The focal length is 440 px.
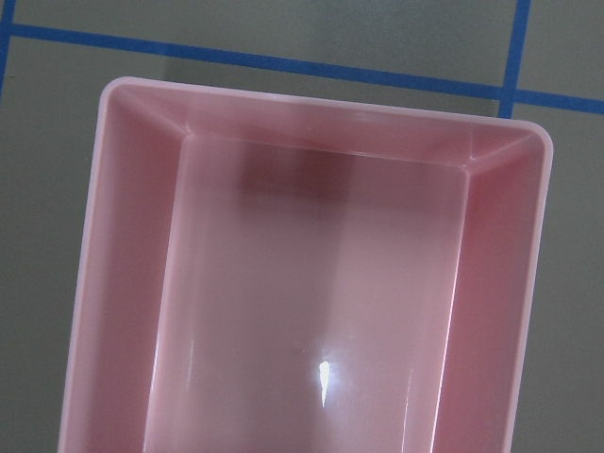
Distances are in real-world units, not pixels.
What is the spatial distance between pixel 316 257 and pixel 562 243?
18.3 cm

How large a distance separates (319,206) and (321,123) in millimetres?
81

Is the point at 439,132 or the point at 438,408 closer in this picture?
the point at 439,132

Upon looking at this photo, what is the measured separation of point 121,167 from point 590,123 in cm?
32.9

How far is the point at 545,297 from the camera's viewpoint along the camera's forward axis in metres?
0.324

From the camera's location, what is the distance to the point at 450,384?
1.052 ft

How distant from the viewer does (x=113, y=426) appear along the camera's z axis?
297 millimetres

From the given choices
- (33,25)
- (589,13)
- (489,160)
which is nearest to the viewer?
(489,160)

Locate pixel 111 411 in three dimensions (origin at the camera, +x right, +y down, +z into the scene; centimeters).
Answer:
(-12.8, 12.4, 29.1)

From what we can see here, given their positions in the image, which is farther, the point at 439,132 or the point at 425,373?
the point at 425,373

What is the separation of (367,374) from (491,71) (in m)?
0.246

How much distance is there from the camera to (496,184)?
28.2 cm

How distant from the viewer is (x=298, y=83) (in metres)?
0.337

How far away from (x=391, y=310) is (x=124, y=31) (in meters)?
0.303

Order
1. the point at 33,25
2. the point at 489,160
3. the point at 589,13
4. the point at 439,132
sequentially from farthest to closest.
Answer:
the point at 33,25
the point at 589,13
the point at 489,160
the point at 439,132

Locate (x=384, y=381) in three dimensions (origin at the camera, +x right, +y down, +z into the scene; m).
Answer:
(0.062, 0.119, 0.331)

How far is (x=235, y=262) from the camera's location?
1.111 feet

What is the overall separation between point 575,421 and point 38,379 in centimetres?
42.1

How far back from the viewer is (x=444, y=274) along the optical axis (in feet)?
1.075

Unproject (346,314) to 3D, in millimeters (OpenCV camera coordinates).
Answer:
(33, 68, 333)

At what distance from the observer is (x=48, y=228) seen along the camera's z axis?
353 millimetres

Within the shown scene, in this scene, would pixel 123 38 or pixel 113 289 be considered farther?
pixel 123 38

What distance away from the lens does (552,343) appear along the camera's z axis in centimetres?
32.4
